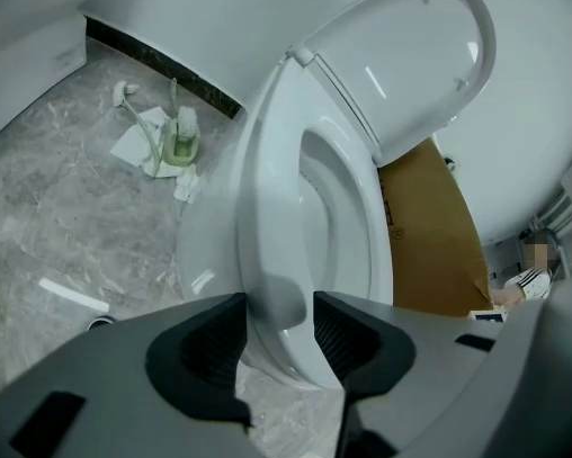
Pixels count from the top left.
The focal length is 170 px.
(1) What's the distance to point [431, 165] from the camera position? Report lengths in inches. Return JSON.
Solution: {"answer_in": 14.7}
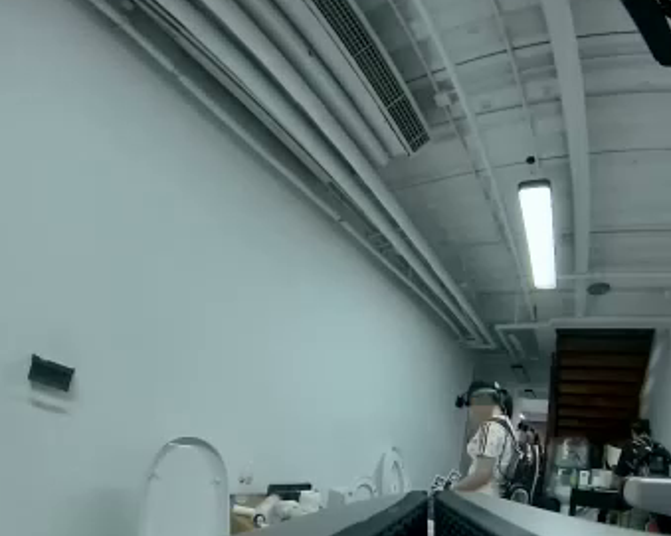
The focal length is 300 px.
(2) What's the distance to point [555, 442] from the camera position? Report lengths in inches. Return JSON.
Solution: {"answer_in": 109.5}
